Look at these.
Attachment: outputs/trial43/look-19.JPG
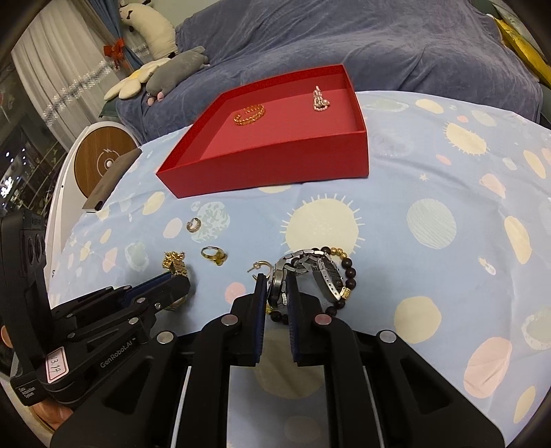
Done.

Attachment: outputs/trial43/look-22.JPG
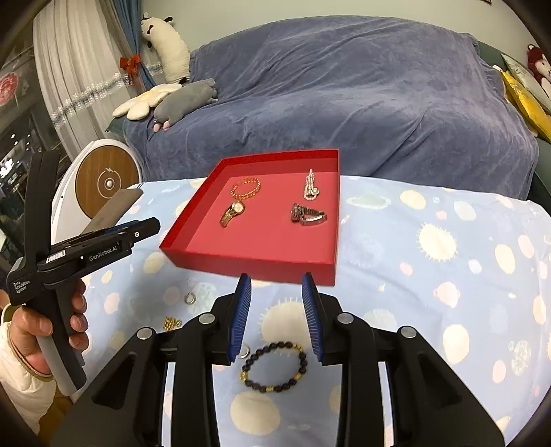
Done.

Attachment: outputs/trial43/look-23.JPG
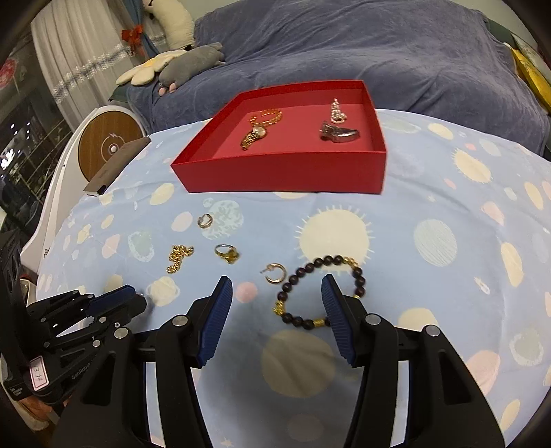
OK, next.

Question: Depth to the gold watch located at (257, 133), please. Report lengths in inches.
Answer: Approx. 12.0 inches.

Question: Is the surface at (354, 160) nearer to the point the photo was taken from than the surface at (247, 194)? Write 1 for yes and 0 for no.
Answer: 1

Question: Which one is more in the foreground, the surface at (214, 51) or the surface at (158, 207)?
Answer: The surface at (158, 207).

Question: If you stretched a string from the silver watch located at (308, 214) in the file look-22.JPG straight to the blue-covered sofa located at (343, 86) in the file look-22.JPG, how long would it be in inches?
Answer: Approx. 34.1 inches.

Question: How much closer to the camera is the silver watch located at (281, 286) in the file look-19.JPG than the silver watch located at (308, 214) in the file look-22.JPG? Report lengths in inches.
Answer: 7.6 inches.

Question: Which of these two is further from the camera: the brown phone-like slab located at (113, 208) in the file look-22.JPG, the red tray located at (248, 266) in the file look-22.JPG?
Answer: The brown phone-like slab.

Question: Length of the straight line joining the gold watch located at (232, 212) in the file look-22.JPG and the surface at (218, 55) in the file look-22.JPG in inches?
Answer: Approx. 56.8 inches.

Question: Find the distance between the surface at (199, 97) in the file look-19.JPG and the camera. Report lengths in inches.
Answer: Approx. 31.0 inches.

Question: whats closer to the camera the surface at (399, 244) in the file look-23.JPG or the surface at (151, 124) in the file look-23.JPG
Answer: The surface at (399, 244) in the file look-23.JPG.

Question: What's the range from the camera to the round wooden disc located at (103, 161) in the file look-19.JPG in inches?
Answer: Approx. 32.7 inches.

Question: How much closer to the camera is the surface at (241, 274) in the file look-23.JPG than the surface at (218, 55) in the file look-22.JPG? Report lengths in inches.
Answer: 37.1 inches.

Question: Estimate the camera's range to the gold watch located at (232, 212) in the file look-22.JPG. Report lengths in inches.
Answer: Approx. 14.0 inches.

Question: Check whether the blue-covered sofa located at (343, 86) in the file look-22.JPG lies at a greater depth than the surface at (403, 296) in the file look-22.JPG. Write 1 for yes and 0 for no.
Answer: 1

